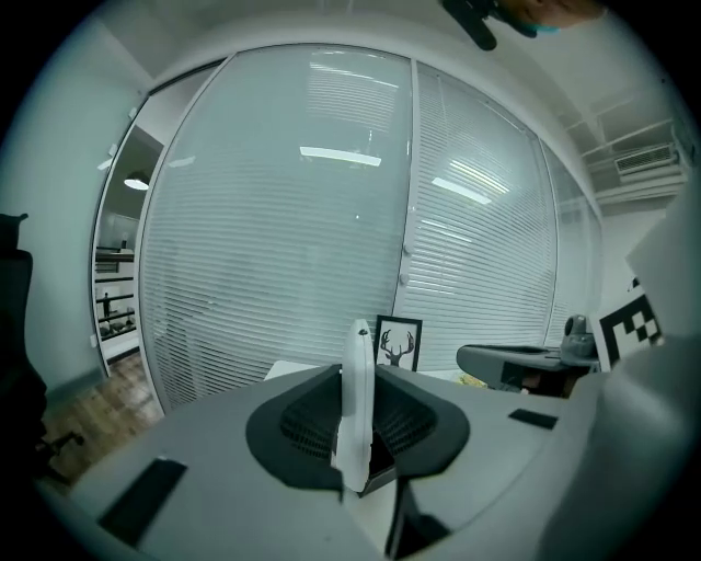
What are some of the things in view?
Glass panels, blinds, framed deer picture, black chair, gripper
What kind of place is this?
An office-like room with glass partitions
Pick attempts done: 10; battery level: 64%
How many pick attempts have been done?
10 pick attempts
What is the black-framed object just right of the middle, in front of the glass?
A framed deer head picture
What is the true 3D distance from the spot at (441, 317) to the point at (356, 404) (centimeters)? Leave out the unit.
56.4
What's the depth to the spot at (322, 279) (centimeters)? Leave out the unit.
50.4
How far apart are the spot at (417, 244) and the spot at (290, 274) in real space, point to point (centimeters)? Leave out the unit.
42.1
